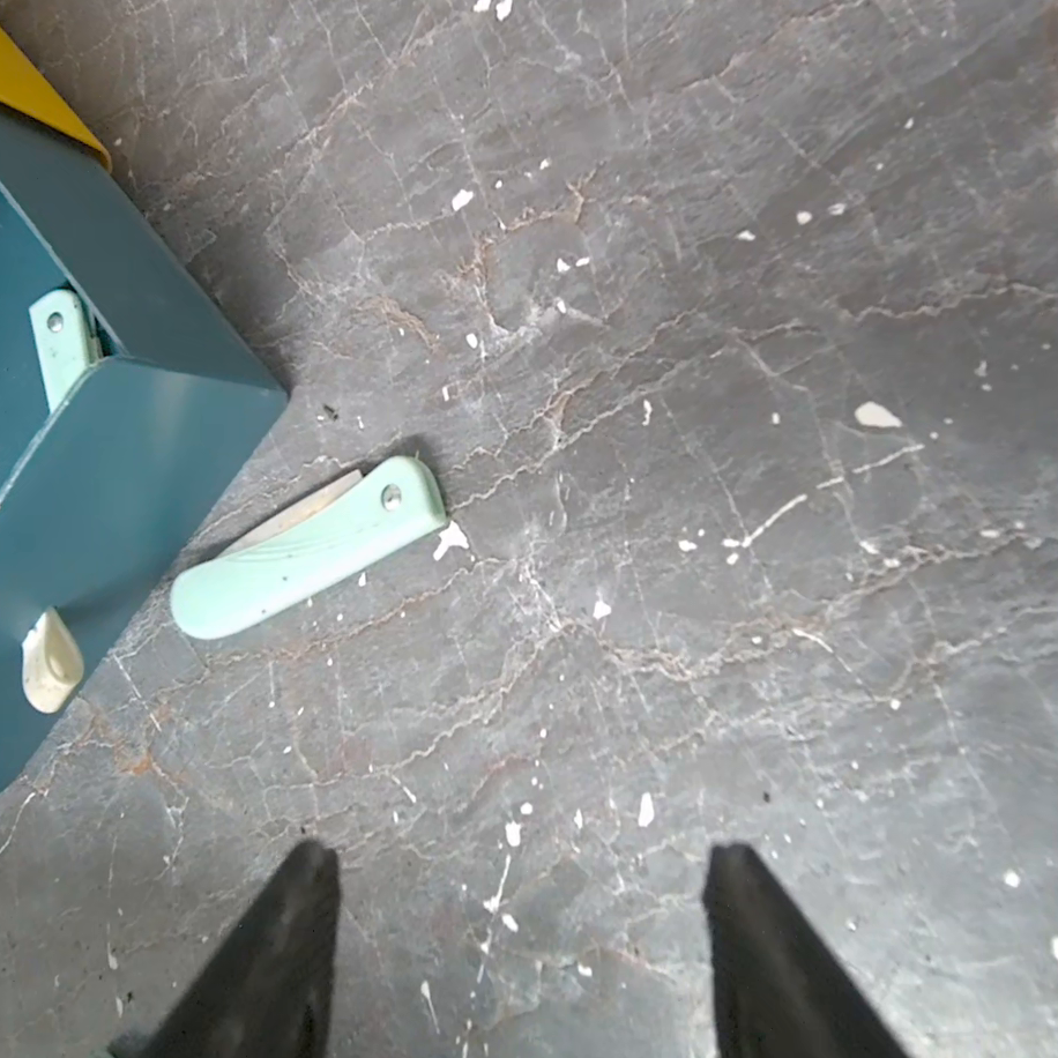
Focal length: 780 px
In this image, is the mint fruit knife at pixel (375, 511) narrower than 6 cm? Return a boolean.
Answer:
true
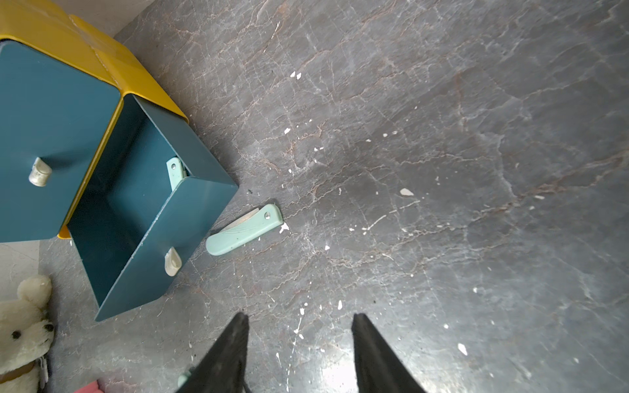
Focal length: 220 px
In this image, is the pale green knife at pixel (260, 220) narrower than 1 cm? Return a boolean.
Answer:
false
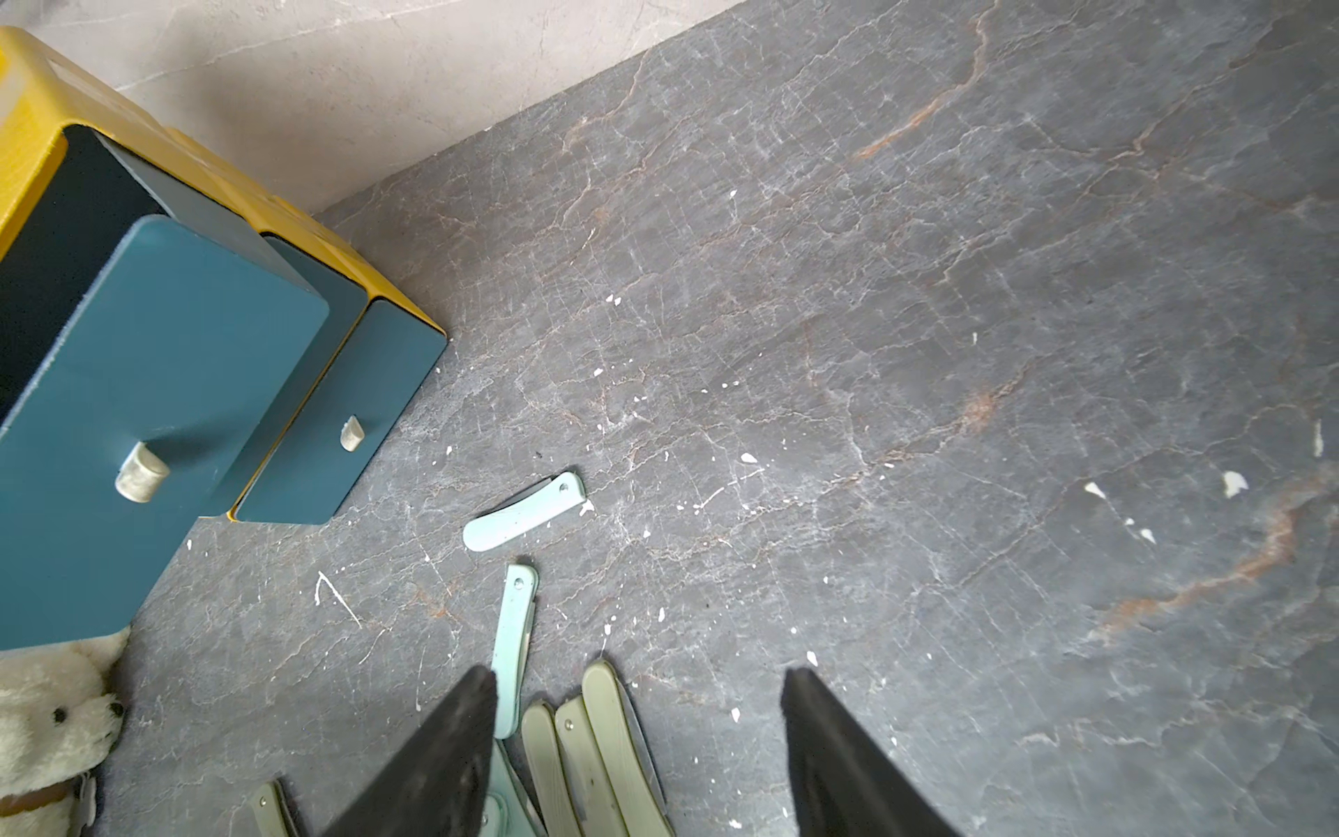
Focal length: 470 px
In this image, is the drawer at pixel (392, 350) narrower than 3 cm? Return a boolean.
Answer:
false
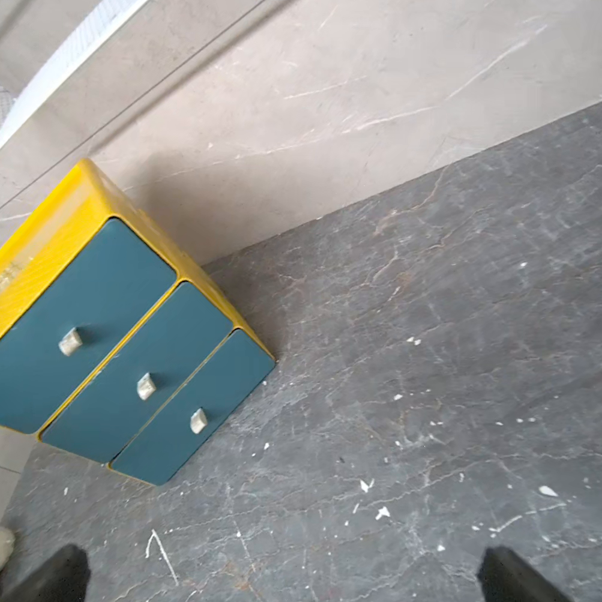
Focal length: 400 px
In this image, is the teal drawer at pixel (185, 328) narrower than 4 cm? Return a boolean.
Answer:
false
